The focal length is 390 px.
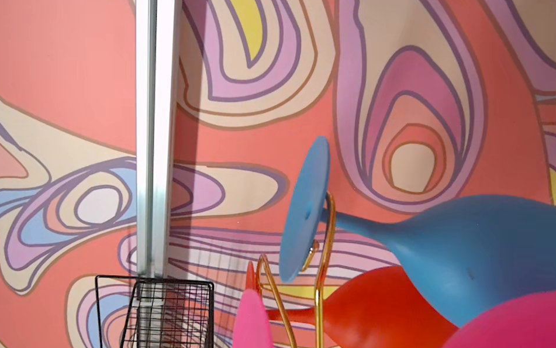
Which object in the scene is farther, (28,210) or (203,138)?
(28,210)

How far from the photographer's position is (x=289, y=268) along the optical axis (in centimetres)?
21.1

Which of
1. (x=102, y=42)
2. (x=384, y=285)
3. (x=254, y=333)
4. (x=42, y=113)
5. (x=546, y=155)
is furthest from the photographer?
(x=546, y=155)

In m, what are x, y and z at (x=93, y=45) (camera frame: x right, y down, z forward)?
(-0.164, -0.106, 0.349)

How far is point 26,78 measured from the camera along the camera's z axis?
0.36 metres

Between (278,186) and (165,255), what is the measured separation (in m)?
0.14

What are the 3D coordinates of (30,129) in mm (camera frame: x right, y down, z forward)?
(-249, -41, 392)

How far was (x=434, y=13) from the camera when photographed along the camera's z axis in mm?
347

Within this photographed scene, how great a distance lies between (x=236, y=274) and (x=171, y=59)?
0.949ft

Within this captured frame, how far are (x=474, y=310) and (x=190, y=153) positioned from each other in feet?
0.99

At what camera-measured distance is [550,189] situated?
1.464 ft

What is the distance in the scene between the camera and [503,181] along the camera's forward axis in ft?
1.45

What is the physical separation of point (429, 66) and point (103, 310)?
19.74 inches

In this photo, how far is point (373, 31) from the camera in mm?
354

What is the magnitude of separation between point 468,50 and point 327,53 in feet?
0.42

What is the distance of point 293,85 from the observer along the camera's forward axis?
37.7 cm

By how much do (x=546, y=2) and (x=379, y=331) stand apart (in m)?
0.30

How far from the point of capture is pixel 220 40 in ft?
1.16

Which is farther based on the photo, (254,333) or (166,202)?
(166,202)

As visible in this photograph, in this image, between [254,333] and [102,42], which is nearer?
[254,333]

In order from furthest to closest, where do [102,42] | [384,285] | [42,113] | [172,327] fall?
[172,327] > [42,113] > [102,42] > [384,285]

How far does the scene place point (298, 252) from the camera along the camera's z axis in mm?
204

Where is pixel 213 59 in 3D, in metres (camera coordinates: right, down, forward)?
(-0.060, -0.097, 0.360)
